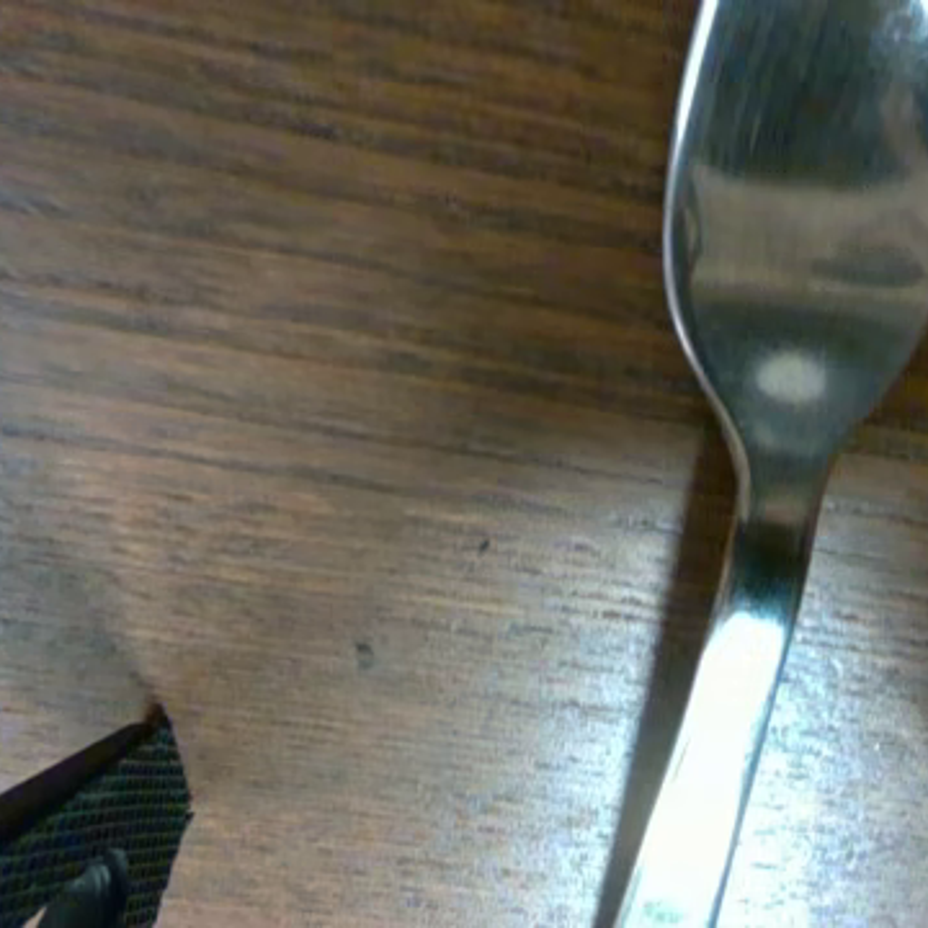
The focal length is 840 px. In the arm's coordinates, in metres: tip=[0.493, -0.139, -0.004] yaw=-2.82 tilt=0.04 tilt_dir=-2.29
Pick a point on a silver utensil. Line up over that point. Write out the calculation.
Silver utensil: at (846, 101)
Spot straight below the gripper: (570, 753)
Error right in the image ≈ 0.021 m
Error up in the image ≈ 0.070 m
Image right, in the arm's axes = (cos(yaw), sin(yaw)) = (cos(-2.82), sin(-2.82)) = (-0.949, -0.316)
Image up, in the arm's axes = (-sin(yaw), cos(yaw)) = (0.316, -0.949)
Move = error right × image right + error up × image up = 0.021 × (-0.949, -0.316) + 0.070 × (0.316, -0.949) = (0.002, -0.073) m
Target = tip + move = (0.493, -0.139) + (0.002, -0.073) = (0.495, -0.212) m
Distance to move = √(0.002² + (-0.073)²) = 0.073 m
Already lined up (within 0.02 m)? 0.073 ≥ 0.02, so no
